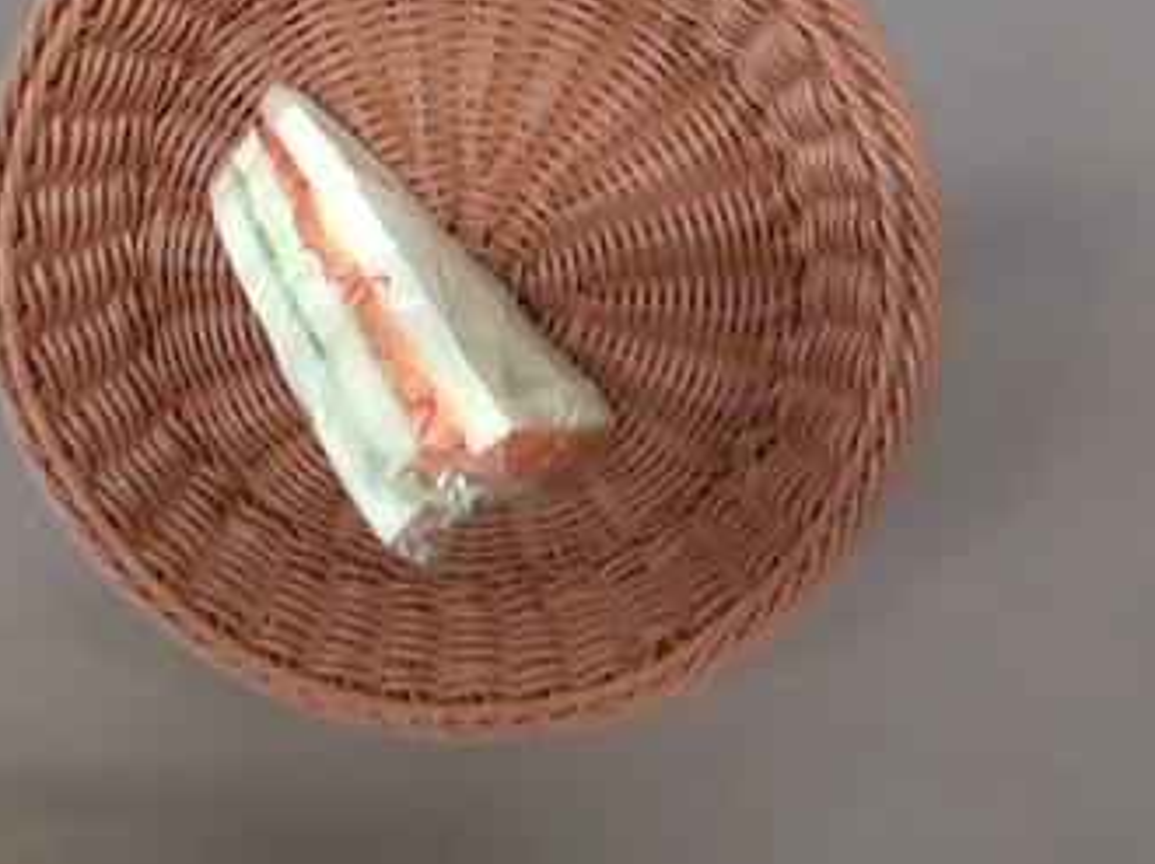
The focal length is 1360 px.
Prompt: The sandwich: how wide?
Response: ~0.064 metres

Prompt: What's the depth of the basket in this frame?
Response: ~0.413 metres

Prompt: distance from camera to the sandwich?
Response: ~0.365 metres

